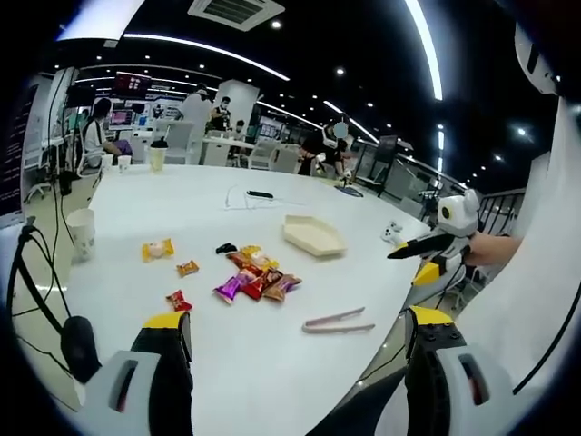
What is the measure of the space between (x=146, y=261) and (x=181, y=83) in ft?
21.415

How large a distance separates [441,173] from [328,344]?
6.377m

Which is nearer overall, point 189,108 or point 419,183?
point 189,108

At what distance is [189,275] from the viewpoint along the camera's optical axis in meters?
0.306

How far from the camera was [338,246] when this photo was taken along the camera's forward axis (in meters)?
0.592

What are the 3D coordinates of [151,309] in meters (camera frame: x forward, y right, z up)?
(0.210, -0.219, -0.130)

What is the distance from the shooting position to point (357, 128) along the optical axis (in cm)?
504.5

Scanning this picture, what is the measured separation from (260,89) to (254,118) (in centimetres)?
213.6

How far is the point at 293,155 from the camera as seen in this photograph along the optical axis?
495.3 centimetres

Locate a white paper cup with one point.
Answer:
(80, 232)

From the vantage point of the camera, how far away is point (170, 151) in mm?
1513

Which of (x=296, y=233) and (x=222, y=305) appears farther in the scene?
(x=296, y=233)

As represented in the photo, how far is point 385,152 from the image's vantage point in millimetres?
2131

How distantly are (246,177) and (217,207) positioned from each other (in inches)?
19.86

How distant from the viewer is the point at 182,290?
0.271m

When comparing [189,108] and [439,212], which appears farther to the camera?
[189,108]

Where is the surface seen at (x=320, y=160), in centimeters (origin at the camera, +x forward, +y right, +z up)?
(182.8, 25.7, 62.8)

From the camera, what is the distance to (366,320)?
33.8 centimetres
